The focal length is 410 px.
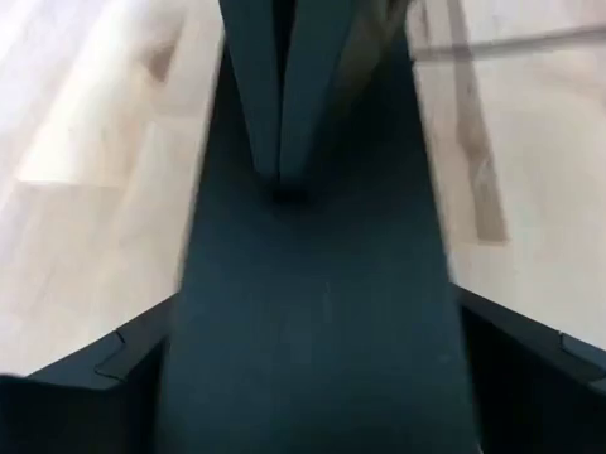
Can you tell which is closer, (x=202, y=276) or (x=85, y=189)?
(x=202, y=276)

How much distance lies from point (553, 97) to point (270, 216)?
139 mm

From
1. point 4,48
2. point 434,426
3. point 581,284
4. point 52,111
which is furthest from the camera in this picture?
point 4,48

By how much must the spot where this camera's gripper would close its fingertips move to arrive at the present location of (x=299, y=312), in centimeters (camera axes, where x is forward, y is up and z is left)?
(-4.1, 0.6, 0.8)

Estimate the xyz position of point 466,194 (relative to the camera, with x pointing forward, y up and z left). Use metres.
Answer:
(0.137, 0.011, -0.054)

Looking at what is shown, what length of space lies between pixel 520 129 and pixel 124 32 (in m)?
0.18

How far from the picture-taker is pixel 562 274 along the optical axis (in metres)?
0.12

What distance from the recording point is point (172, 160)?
0.493 feet

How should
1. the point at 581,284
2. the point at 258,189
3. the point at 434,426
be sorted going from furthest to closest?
1. the point at 581,284
2. the point at 258,189
3. the point at 434,426

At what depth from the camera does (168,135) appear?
157mm

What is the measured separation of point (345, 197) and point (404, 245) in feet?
0.05

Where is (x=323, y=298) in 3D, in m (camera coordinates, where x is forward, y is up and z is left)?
(0.070, -0.012, -0.004)

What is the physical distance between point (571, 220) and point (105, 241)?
151mm

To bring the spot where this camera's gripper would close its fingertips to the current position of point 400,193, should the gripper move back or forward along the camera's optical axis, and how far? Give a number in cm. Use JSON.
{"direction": "back", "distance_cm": 3.0}

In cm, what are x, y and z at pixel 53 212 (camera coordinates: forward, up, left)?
(14.0, 0.5, 8.7)

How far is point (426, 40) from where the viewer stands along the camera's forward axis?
0.18 metres

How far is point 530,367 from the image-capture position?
70mm

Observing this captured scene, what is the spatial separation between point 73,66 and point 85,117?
3.7 cm

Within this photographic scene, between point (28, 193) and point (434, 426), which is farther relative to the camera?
point (28, 193)

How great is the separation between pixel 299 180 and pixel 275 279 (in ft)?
0.06

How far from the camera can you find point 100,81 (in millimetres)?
175

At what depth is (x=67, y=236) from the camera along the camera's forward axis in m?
0.14

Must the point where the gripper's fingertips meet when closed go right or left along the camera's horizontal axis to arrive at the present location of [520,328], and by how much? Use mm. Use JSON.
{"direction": "right", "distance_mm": 34}

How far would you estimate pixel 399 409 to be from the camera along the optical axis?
0.201 feet

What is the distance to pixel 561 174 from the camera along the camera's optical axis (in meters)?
0.14

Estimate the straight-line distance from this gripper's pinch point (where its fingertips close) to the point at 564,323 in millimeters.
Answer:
65
